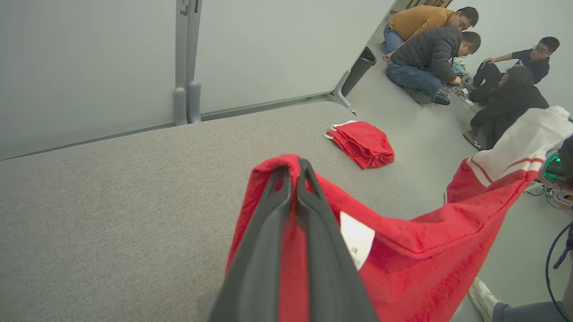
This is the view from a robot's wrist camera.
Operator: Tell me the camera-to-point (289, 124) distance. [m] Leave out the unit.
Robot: 0.57
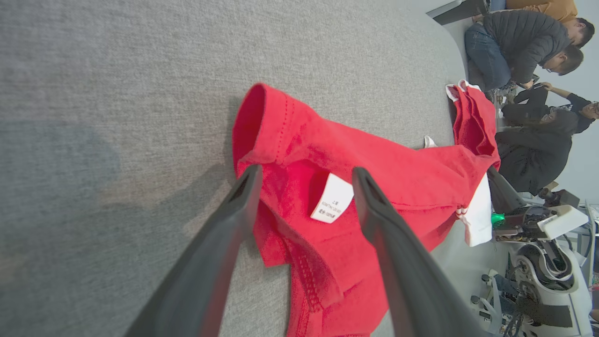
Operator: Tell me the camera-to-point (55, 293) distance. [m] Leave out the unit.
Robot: 0.08
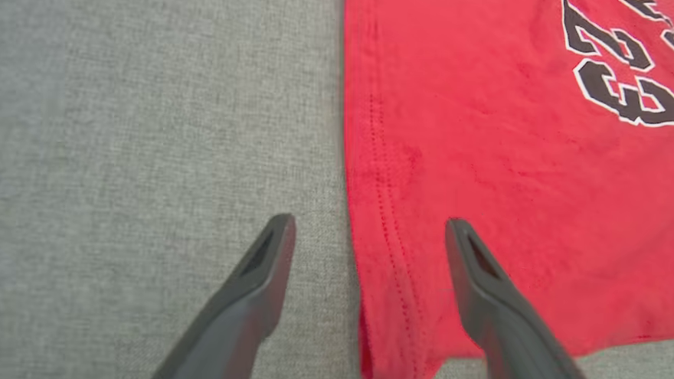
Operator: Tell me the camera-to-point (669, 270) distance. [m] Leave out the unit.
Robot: 0.17
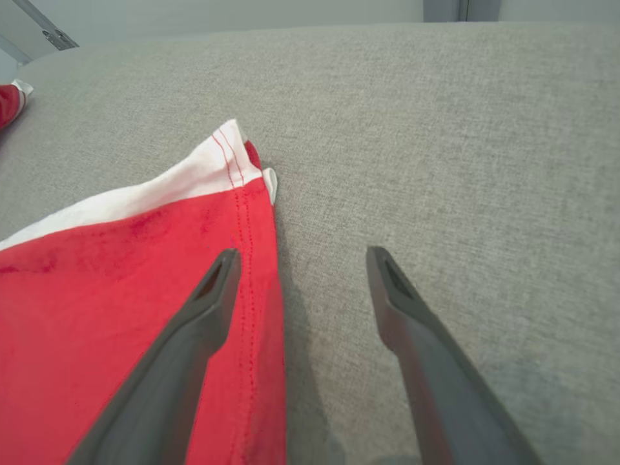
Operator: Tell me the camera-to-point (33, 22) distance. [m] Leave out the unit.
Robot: 0.72
